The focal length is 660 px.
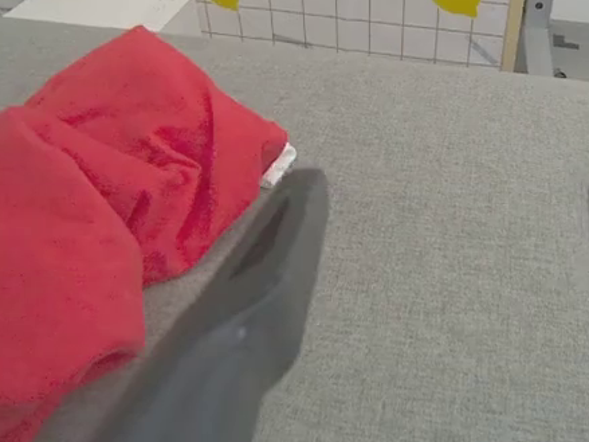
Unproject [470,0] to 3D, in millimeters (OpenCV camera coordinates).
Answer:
(244, -307, 872)

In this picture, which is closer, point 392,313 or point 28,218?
point 28,218

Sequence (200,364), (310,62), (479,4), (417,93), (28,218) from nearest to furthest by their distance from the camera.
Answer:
1. (200,364)
2. (28,218)
3. (417,93)
4. (310,62)
5. (479,4)

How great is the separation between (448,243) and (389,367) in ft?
0.223

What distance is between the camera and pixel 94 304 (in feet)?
0.736

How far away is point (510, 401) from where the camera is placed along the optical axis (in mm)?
233

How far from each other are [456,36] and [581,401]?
77.7cm

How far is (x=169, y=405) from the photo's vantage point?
0.238 feet

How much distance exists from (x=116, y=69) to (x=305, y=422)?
18.4 cm

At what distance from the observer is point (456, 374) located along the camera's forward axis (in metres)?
0.242

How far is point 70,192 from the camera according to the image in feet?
0.799

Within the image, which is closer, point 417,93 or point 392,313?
point 392,313

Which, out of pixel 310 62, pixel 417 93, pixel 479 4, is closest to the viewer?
pixel 417 93

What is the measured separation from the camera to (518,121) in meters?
0.361

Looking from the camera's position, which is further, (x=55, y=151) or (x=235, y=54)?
(x=235, y=54)

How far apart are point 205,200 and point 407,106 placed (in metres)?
0.144

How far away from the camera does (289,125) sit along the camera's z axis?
365 mm

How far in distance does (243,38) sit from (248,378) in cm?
99.0

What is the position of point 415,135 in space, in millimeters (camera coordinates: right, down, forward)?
(66, -46, 353)

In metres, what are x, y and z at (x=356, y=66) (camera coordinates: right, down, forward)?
(0.040, -0.100, 0.424)

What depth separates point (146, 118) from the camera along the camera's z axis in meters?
0.307

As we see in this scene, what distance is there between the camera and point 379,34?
95.3 centimetres

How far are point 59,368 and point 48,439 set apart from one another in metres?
0.047
